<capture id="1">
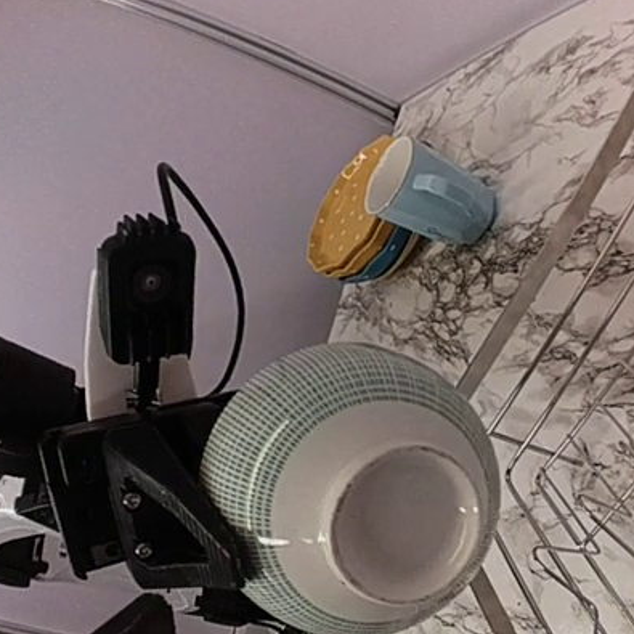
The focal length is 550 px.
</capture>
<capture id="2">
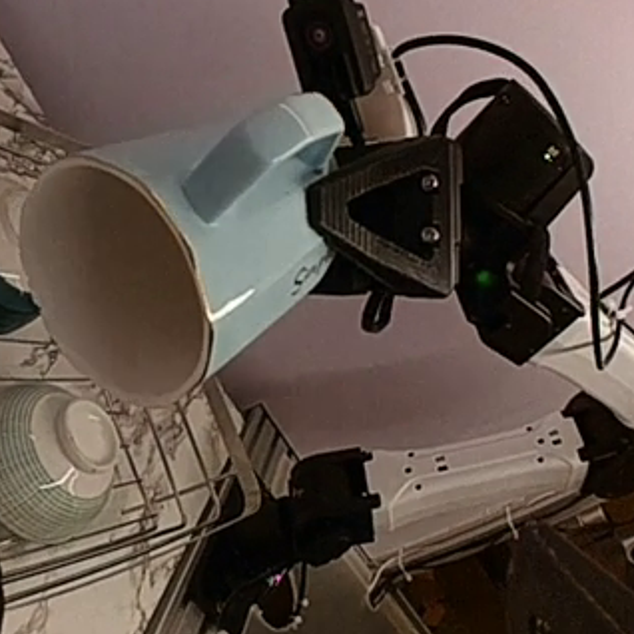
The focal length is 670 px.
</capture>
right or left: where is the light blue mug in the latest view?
left
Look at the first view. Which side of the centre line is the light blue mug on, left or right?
right
